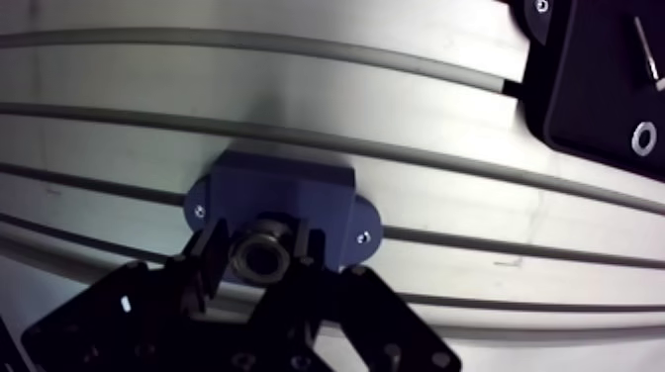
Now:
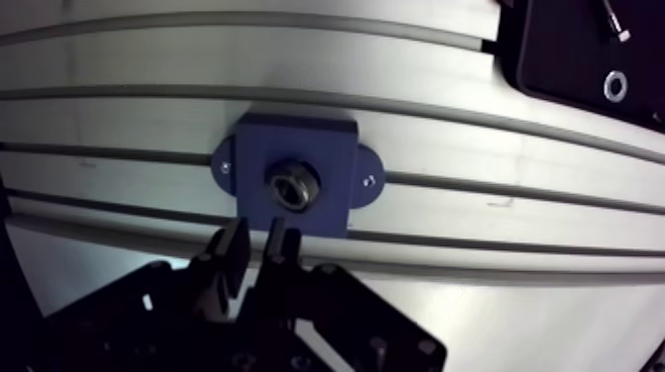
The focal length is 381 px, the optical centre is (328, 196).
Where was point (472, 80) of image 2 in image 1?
[490, 127]
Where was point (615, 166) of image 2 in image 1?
[632, 223]
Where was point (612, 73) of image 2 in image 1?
[642, 124]
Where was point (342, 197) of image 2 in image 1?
[333, 255]
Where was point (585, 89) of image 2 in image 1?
[612, 141]
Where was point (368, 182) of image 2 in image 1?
[363, 239]
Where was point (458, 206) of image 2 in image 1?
[462, 265]
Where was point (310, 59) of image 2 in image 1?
[303, 93]
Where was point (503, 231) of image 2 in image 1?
[507, 290]
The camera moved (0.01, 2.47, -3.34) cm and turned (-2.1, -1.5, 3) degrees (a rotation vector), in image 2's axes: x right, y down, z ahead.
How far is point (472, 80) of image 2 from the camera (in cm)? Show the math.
Same point in image 1: (490, 127)
Lens distortion: too large to triangulate
Depth ~ 22.6 cm
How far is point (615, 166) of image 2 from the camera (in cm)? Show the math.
Same point in image 1: (632, 223)
Lens distortion: too large to triangulate
Depth ~ 24.6 cm
